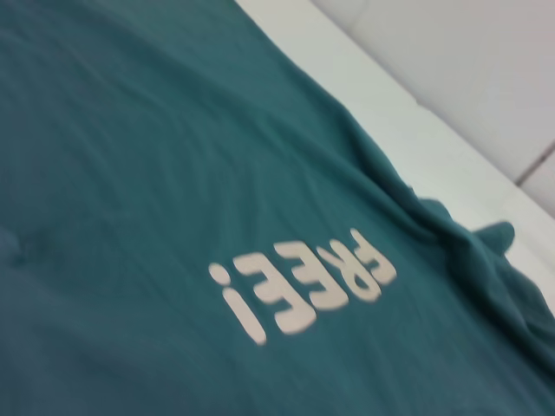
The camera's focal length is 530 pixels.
Query: How much further from the camera does the surface at (x=260, y=299) appear to be than the surface at (x=279, y=386)? Use a full sentence.
Result: The depth of the surface at (x=260, y=299) minus the depth of the surface at (x=279, y=386) comes out to 40 mm.
Query: In this picture, how far from the camera is the surface at (x=343, y=391)? Use a full sentence.
Result: In camera coordinates, the surface at (x=343, y=391) has a depth of 280 mm.
Query: depth of the surface at (x=342, y=249)
Use a full sentence.
Result: The distance from the camera to the surface at (x=342, y=249) comes out to 386 mm.
